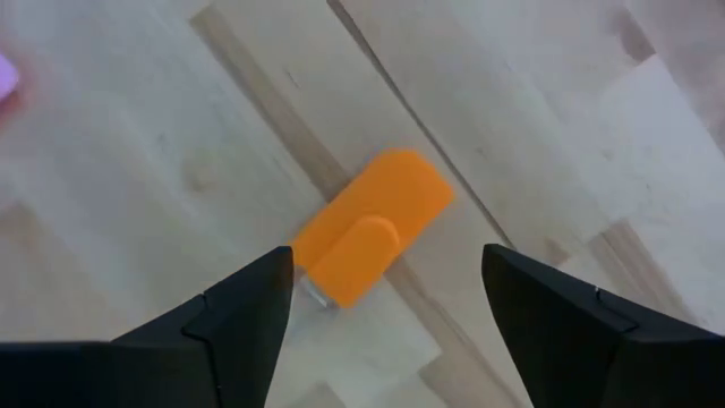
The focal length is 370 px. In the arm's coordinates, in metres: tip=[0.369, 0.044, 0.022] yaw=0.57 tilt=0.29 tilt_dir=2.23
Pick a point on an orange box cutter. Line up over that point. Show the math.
Orange box cutter: pixel (364, 230)
Where the gripper would land: (391, 248)
Offset right in the image ≈ -0.010 m
Offset up in the image ≈ 0.006 m
Image right, in the arm's axes = (cos(yaw), sin(yaw)) = (cos(0.57), sin(0.57)) = (0.842, 0.540)
Image up, in the arm's axes = (-sin(yaw), cos(yaw)) = (-0.540, 0.842)
Move = offset right × image right + offset up × image up = -0.010 × (0.842, 0.540) + 0.006 × (-0.540, 0.842) = (-0.012, 0.000) m
Goal = tip + move = (0.369, 0.044) + (-0.012, 0.000) = (0.357, 0.044) m
Length of the move = √((-0.012)² + 0.000²) = 0.012 m
Lined up before moving (within 0.02 m)? 0.012 < 0.02, so yes
